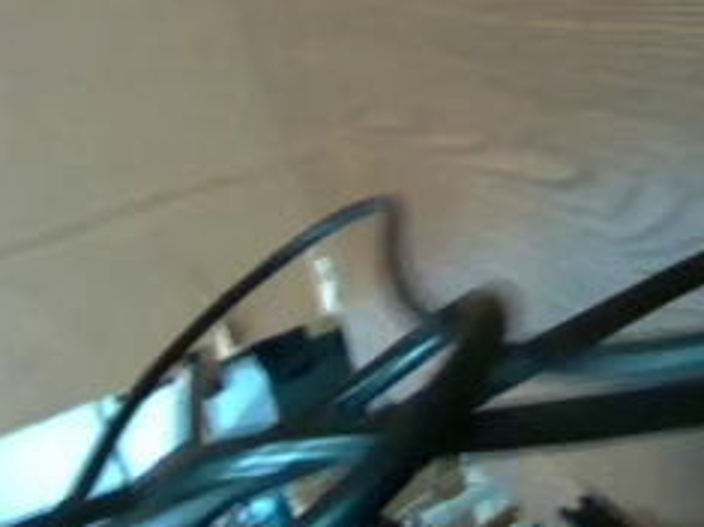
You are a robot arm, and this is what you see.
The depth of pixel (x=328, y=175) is 78 centimeters.
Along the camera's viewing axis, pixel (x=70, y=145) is 80 centimeters out.
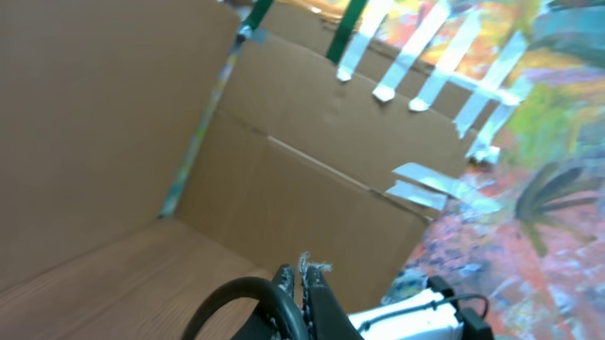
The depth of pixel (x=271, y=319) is 6 centimeters.
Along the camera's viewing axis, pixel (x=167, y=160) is 97 centimeters out.
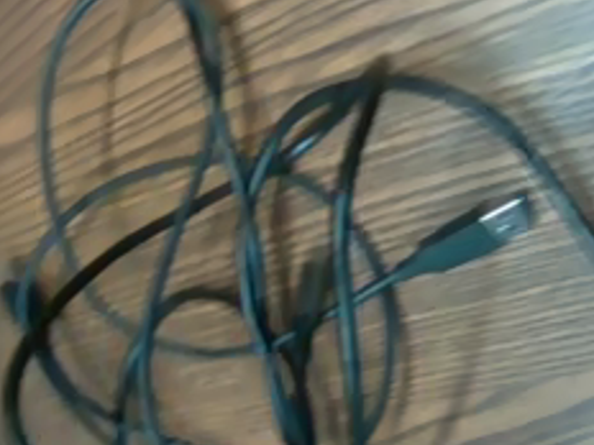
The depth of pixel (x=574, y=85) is 24 centimeters.
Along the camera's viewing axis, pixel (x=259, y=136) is 30 centimeters out.
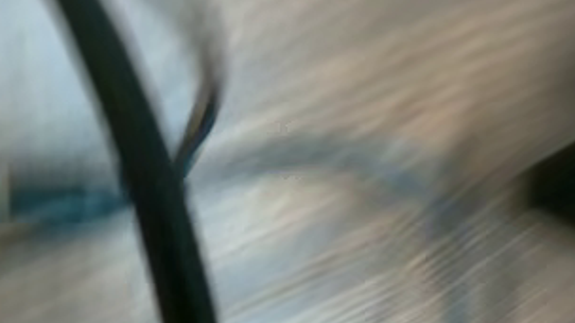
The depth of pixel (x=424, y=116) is 26 centimeters.
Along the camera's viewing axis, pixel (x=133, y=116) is 21 centimeters out.
